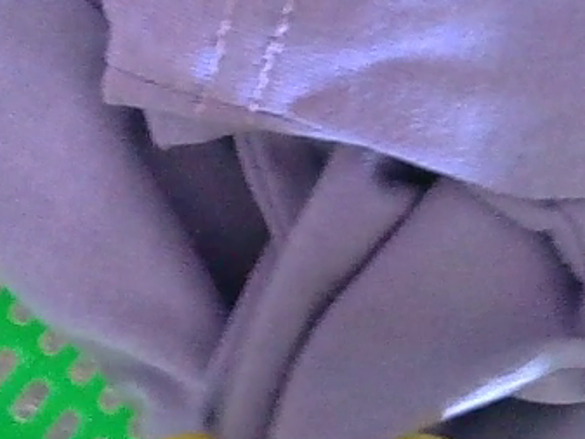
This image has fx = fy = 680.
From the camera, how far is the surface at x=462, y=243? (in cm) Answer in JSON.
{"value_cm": 8.5}
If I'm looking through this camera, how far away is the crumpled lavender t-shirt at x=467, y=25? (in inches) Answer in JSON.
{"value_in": 3.1}
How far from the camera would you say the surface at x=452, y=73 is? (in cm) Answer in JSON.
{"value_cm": 7.9}
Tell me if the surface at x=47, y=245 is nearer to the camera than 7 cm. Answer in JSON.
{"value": false}
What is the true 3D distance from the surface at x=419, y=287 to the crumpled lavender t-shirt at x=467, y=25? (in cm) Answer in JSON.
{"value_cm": 3.2}
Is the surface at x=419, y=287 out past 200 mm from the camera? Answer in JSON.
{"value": false}
